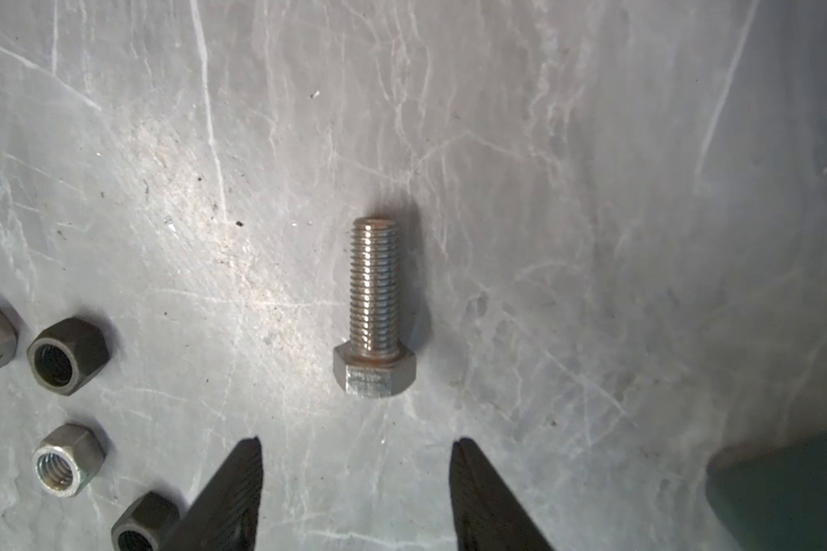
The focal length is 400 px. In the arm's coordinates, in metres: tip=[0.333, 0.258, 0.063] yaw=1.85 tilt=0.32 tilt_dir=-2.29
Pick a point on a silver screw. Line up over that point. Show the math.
Silver screw: pixel (374, 306)
Going straight down, the gripper lands at: (366, 395)
Offset right in the image ≈ 0.002 m
Offset up in the image ≈ 0.023 m
Image right, in the arm's axes = (cos(yaw), sin(yaw)) = (cos(1.85), sin(1.85)) = (-0.276, 0.961)
Image up, in the arm's axes = (-sin(yaw), cos(yaw)) = (-0.961, -0.276)
Move = offset right · image right + offset up · image up = 0.002 · (-0.276, 0.961) + 0.023 · (-0.961, -0.276) = (-0.023, -0.004) m
Target = tip + move = (0.333, 0.258) + (-0.023, -0.004) = (0.310, 0.254) m
Distance to move = √((-0.023)² + (-0.004)²) = 0.023 m
Lined up before the move (within 0.02 m)? 0.023 ≥ 0.02, so no
